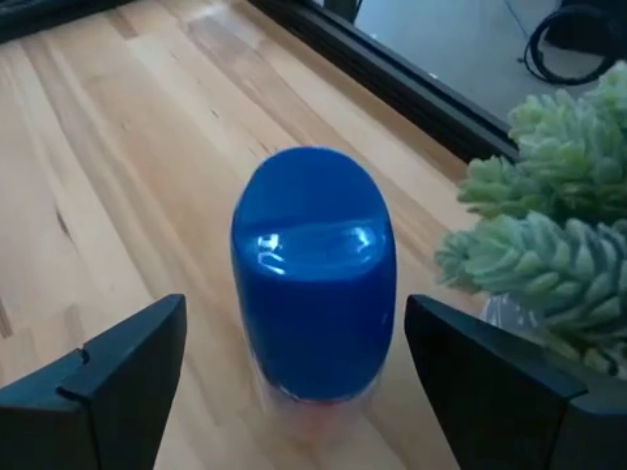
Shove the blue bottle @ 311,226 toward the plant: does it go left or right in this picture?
Right
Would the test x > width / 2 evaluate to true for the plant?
Yes
